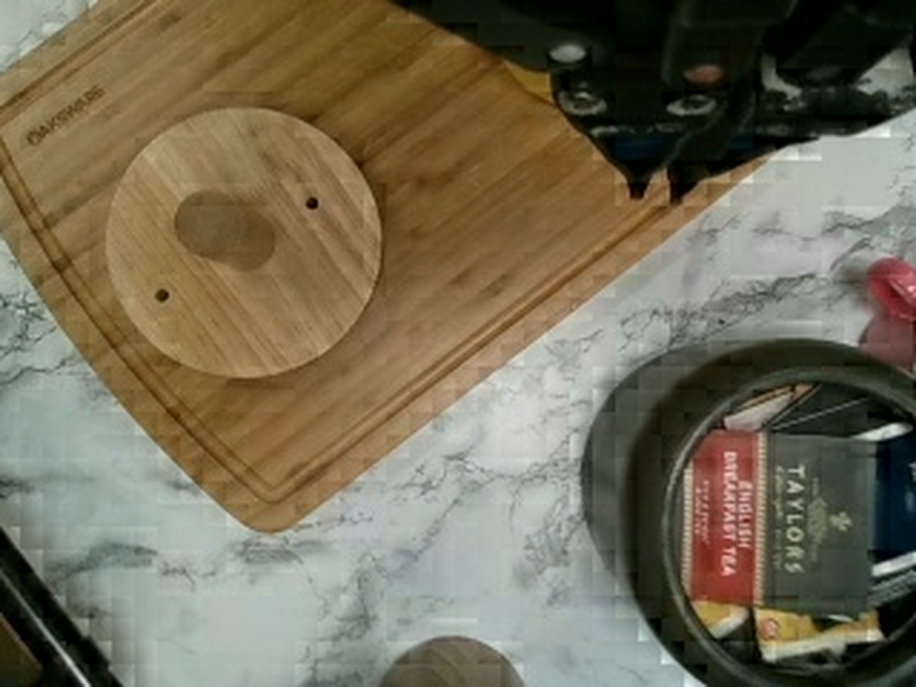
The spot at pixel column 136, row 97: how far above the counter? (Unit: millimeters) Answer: It's 20mm up.
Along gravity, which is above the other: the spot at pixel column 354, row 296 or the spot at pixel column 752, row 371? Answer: It's the spot at pixel column 752, row 371.
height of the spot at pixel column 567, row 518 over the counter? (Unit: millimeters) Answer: Its height is 0mm.
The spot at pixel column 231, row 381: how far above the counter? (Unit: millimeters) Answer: Its height is 20mm.
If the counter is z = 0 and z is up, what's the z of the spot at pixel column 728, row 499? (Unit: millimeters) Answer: It's 131mm up.
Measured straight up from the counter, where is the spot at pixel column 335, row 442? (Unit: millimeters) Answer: It's 19mm up.
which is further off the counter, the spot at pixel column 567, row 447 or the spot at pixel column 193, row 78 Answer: It's the spot at pixel column 193, row 78.
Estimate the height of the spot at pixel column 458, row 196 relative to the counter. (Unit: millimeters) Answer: It's 19mm up.
